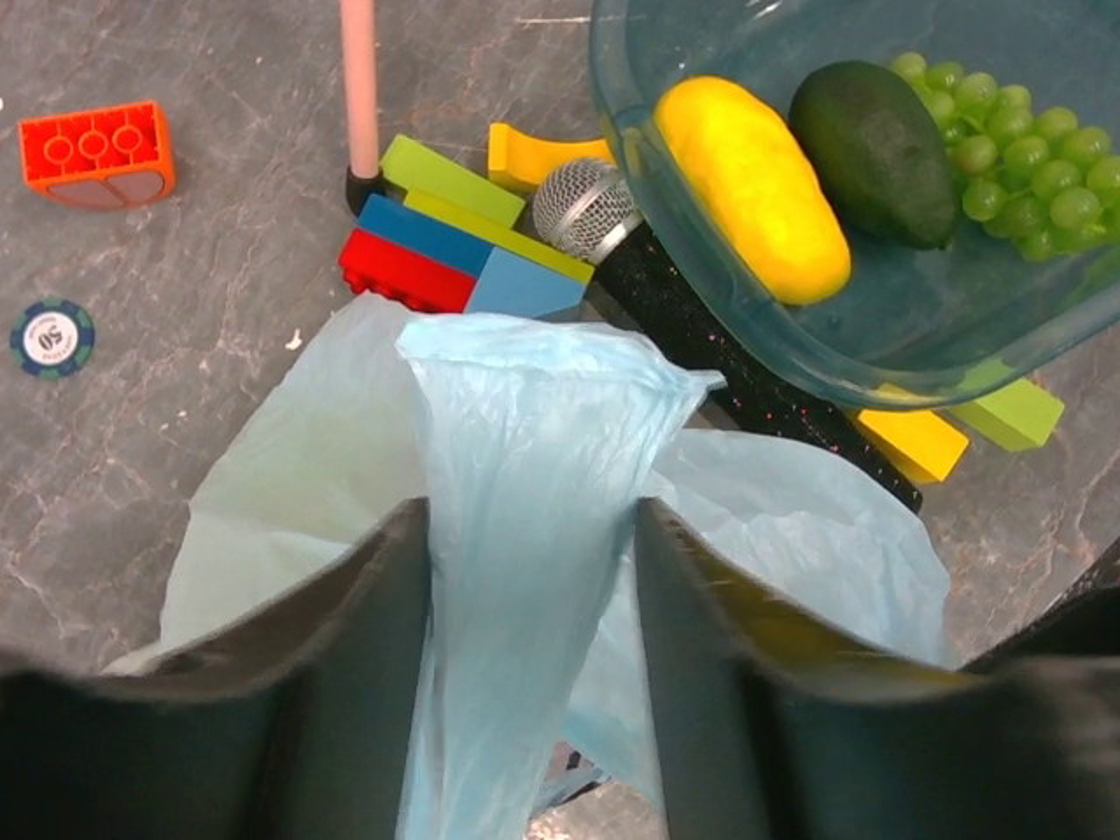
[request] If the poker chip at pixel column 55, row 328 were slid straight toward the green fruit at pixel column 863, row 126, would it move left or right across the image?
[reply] Right.
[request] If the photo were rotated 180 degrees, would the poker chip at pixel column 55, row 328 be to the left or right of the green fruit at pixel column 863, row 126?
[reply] Right.
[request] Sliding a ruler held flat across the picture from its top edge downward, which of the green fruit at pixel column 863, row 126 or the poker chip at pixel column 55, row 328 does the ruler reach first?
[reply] The green fruit.
